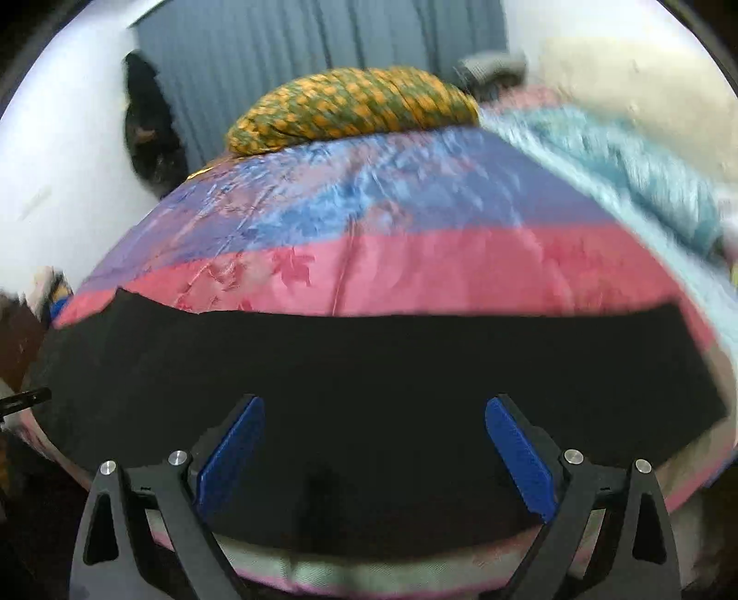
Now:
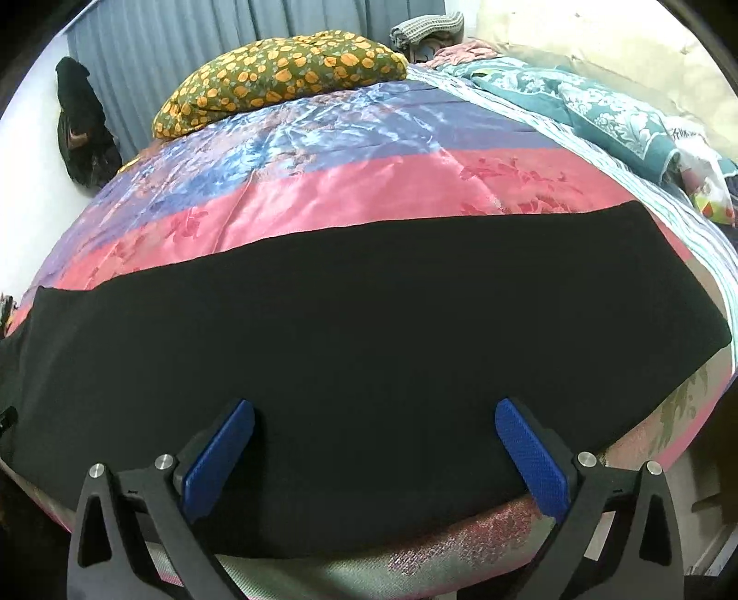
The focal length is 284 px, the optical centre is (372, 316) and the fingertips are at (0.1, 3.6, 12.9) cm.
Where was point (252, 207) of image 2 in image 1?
[364, 264]
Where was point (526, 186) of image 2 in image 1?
[591, 270]
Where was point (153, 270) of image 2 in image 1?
[277, 314]
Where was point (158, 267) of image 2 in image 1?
[284, 313]
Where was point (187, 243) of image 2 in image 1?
[301, 290]
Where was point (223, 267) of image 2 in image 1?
[357, 330]
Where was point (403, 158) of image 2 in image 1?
[491, 231]
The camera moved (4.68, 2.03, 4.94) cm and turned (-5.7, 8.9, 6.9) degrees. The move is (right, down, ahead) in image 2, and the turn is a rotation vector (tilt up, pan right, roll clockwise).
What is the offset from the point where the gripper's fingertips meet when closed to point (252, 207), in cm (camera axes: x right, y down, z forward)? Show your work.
In image 1: (364, 264)
Lens distortion: too large to triangulate
Depth ≈ 22.9 cm
Right of the camera ≈ -11.0 cm
Down from the camera ≈ -10.0 cm
Offset = (right, down, depth) - fingertips = (-11.0, -10.0, 22.9) - (0.1, 3.6, 12.9) = (-11.1, -13.6, 10.0) cm
If I closed now, would that point be between the fingertips? no
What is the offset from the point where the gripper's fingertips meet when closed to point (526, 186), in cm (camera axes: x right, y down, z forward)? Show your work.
In image 1: (591, 270)
Lens distortion: too large to triangulate
Depth ≈ 20.2 cm
Right of the camera ≈ 13.5 cm
Down from the camera ≈ -11.4 cm
Offset = (right, down, depth) - fingertips = (13.5, -11.4, 20.2) - (0.1, 3.6, 12.9) = (13.4, -15.0, 7.3) cm
If I closed now, would that point be between the fingertips? no
